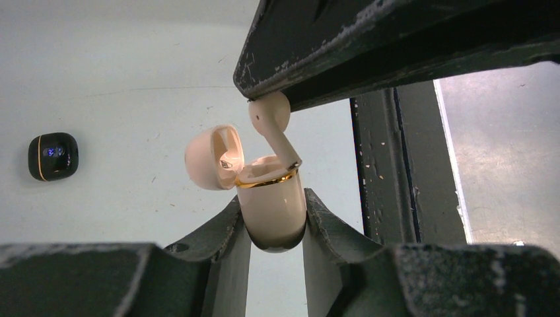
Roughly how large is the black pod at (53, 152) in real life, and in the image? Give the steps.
True size ≈ 5.1 cm
Opposite edges: (53, 133), (53, 179)
Apparent size = 179 − 133 = 46 px
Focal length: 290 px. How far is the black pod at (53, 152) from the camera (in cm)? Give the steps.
Distance from the camera = focal length × true size / apparent size = 290 × 5.1 / 46 = 32.2 cm
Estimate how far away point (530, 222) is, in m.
0.350
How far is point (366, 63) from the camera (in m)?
0.083
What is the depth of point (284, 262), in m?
0.312
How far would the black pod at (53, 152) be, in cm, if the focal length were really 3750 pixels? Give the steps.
Distance from the camera = focal length × true size / apparent size = 3750 × 5.1 / 46 = 415.8 cm
